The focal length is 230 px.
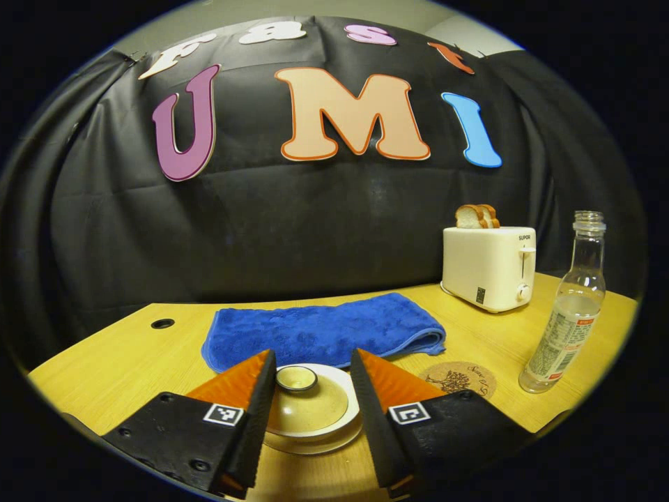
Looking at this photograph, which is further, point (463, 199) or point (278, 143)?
point (463, 199)

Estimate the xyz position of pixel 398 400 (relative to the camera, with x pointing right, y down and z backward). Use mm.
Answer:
(30, 73, -73)

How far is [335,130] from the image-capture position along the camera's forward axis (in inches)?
16.58

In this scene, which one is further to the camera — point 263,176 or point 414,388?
point 263,176

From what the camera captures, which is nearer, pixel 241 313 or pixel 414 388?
pixel 414 388

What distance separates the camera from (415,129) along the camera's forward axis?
444mm

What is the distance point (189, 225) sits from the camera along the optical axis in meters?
0.429

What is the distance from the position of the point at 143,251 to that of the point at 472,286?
2.469ft

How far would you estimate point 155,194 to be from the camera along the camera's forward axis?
0.401m

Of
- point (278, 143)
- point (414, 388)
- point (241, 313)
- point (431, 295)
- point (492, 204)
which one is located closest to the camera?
point (414, 388)

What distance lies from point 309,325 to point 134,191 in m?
0.578

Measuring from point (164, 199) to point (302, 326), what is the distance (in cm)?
46.2

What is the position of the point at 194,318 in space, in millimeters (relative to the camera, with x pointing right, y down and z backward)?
(-288, 161, -375)

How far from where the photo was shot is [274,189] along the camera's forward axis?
436 mm

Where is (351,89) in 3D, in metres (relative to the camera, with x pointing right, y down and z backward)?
(0.055, -0.444, -0.406)

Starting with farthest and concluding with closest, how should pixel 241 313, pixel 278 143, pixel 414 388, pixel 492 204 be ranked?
pixel 492 204 → pixel 278 143 → pixel 241 313 → pixel 414 388

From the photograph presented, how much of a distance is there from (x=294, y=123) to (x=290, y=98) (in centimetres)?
8.3

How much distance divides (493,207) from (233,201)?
2.192ft

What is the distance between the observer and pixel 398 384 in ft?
0.292

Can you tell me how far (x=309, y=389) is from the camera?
0.108m

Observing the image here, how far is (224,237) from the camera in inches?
17.52

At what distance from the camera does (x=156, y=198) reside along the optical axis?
1.324 feet

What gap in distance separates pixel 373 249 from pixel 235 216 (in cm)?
31.2
